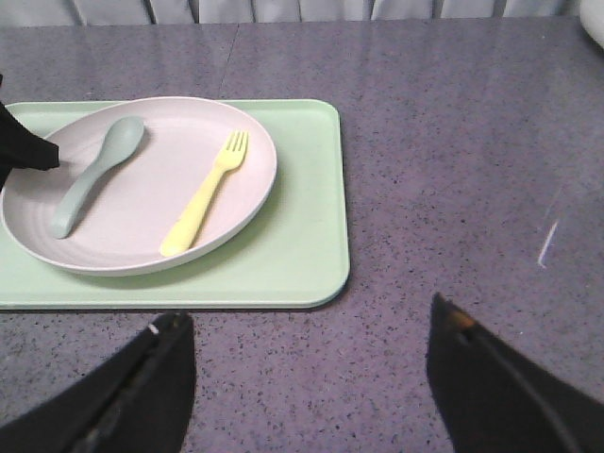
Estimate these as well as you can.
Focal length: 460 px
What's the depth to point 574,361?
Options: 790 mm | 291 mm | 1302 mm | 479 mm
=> 291 mm
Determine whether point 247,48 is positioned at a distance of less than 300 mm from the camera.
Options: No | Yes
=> No
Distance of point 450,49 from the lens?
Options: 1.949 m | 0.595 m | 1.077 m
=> 0.595 m
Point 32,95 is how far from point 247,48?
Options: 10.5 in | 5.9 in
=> 10.5 in
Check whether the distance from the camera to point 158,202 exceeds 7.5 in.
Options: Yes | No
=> Yes
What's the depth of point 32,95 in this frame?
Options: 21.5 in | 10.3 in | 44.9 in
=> 21.5 in
